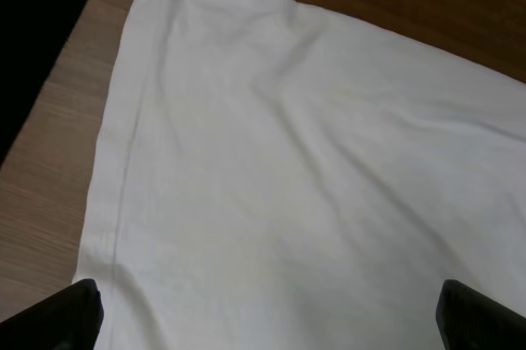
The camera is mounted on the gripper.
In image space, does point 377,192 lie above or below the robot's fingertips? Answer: In the photo, point 377,192 is above the robot's fingertips.
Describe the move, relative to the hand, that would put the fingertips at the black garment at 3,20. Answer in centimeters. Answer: You'd move 19.8 cm to the left, 6.2 cm up and 20.7 cm forward.
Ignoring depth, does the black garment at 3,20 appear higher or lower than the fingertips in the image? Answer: In the image, the black garment at 3,20 appears higher than the fingertips.
